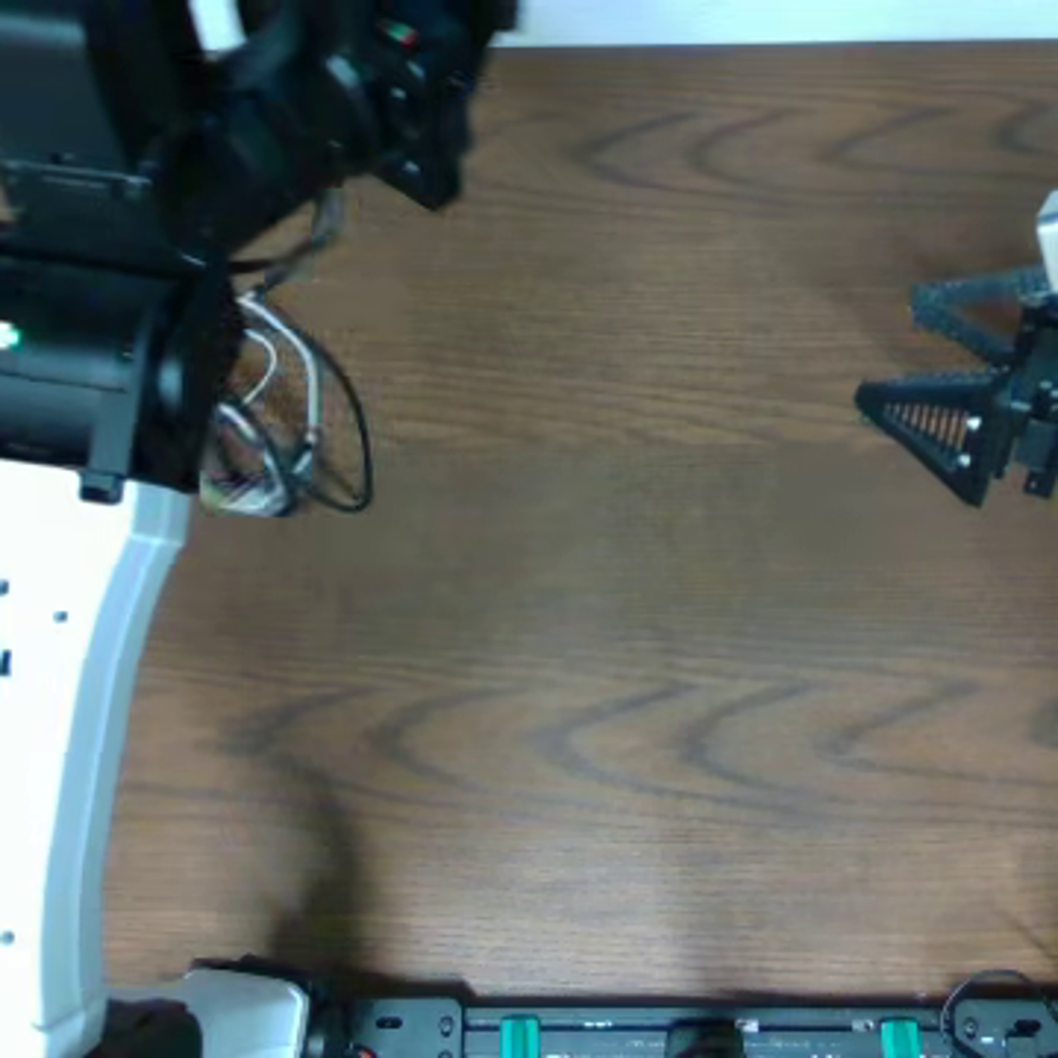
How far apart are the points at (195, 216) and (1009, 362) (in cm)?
45.7
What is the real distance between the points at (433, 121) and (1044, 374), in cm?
31.0
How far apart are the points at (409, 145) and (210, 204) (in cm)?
8.0
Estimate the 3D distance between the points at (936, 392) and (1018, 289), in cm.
11.0
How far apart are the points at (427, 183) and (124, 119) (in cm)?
12.8
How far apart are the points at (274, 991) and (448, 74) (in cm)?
45.1
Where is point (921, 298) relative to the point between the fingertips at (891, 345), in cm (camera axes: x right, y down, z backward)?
2.3, -3.0, -3.0
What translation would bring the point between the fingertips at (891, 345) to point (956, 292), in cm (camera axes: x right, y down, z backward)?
3.9, -3.1, -1.9
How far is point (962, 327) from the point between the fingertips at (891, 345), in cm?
5.6
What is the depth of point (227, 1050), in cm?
59.9
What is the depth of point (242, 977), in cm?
69.2
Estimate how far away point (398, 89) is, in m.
0.468
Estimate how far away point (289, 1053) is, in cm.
67.4
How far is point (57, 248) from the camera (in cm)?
42.6
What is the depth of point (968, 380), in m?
0.624
